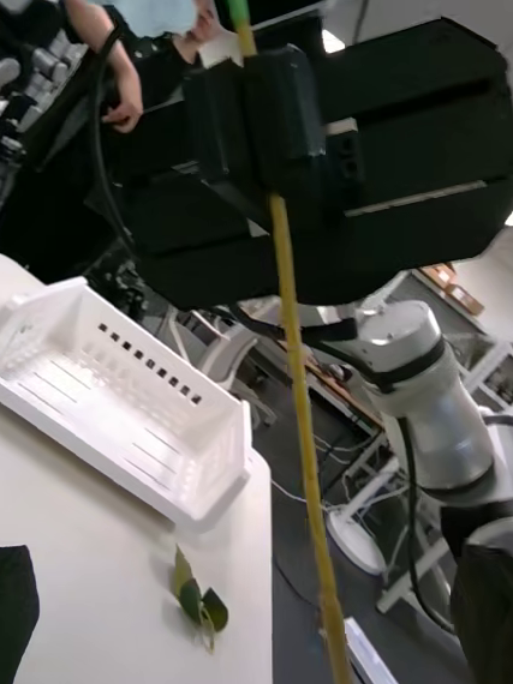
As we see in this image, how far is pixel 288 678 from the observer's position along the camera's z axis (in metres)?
1.738

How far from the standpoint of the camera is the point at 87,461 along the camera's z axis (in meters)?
0.562

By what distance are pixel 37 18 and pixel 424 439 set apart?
2.204m

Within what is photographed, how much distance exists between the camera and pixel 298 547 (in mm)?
2547

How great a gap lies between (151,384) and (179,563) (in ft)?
1.100

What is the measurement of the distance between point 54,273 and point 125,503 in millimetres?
1166

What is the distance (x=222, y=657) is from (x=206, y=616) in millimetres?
41

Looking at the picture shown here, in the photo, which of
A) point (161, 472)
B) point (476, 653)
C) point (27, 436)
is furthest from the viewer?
point (161, 472)

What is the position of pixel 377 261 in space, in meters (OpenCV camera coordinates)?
(0.038, -0.026, 0.150)

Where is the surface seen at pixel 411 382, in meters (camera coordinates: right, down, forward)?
(0.117, 0.030, 0.359)

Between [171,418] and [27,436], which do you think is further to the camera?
[171,418]

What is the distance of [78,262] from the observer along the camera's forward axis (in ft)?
5.071

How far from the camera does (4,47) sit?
1816 mm

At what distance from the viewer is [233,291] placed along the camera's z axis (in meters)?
0.161

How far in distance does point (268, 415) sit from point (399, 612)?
1.684m

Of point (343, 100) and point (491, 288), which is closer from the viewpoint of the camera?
point (343, 100)

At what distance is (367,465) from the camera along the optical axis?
12.303 ft

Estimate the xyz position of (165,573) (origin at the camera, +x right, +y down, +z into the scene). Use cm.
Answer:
(-10.3, 26.0, 53.3)

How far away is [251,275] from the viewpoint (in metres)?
0.159

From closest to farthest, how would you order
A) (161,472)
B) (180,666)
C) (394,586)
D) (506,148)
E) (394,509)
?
(506,148)
(180,666)
(161,472)
(394,586)
(394,509)

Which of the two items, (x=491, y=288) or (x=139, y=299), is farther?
(x=491, y=288)

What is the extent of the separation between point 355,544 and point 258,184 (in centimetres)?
309.3

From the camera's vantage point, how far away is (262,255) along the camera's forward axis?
0.510 ft
